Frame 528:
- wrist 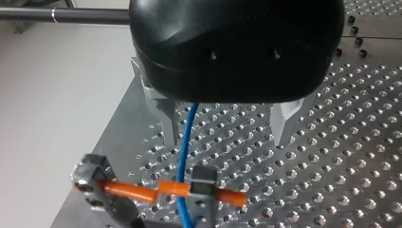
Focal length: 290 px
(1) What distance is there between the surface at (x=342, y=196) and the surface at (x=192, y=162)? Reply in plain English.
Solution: Going straight from the surface at (x=342, y=196) to the surface at (x=192, y=162) covers 5.2 inches.
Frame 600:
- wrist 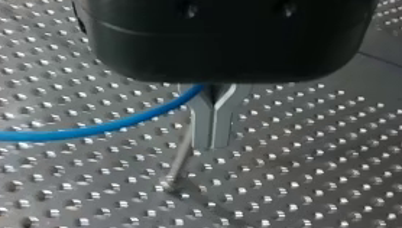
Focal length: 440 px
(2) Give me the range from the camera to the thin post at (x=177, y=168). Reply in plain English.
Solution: From the viewpoint of this photo, the thin post at (x=177, y=168) is 11.8 inches away.
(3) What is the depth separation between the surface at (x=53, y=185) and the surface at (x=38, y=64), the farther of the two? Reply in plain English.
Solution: The front-to-back separation from the surface at (x=53, y=185) back to the surface at (x=38, y=64) is 2.5 inches.
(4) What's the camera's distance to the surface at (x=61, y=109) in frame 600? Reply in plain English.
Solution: The range from the camera to the surface at (x=61, y=109) in frame 600 is 13.0 inches.
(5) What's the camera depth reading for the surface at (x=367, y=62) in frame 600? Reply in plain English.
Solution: In camera coordinates, the surface at (x=367, y=62) in frame 600 has a depth of 18.5 inches.
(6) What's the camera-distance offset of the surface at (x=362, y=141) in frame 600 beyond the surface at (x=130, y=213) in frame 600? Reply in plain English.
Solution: From the viewpoint, the surface at (x=362, y=141) in frame 600 is farther than the surface at (x=130, y=213) in frame 600 by approximately 4.0 inches.
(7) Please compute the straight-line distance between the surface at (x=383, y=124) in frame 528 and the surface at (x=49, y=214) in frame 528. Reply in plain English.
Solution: The distance separating the surface at (x=383, y=124) in frame 528 and the surface at (x=49, y=214) in frame 528 is roughly 42.4 inches.
